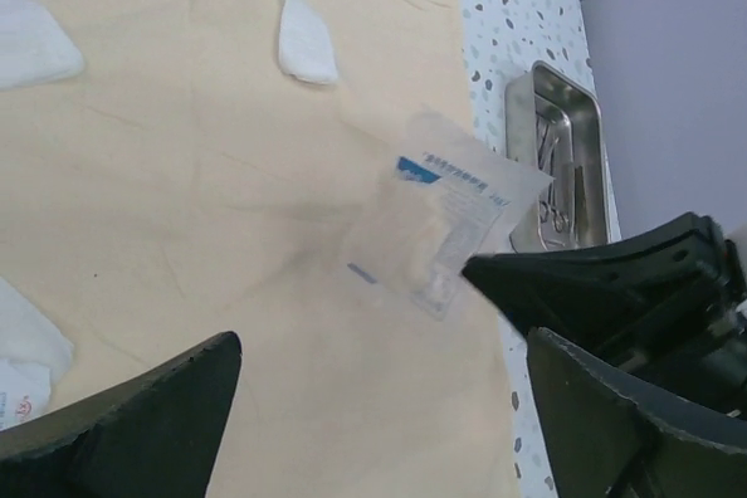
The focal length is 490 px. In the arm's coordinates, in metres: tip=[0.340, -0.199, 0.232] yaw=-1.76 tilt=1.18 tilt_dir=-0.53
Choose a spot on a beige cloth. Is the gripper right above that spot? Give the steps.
Beige cloth: at (185, 185)
Spot straight below the gripper: (177, 349)
Offset right in the picture ≈ -0.006 m
Offset up in the picture ≈ 0.108 m
Picture right, in the arm's axes = (cos(yaw), sin(yaw)) = (cos(-1.76), sin(-1.76)) = (-0.188, -0.982)
Picture up, in the arm's axes = (-sin(yaw), cos(yaw)) = (0.982, -0.188)
Move = offset right × picture right + offset up × picture up = -0.006 × (-0.188, -0.982) + 0.108 × (0.982, -0.188) = (0.107, -0.014) m
New position = tip + move = (0.340, -0.199) + (0.107, -0.014) = (0.447, -0.213) m
Length of the move = √(0.107² + (-0.014)²) = 0.108 m
Lined up (within 0.02 m)? 0.108 ≥ 0.02, so no
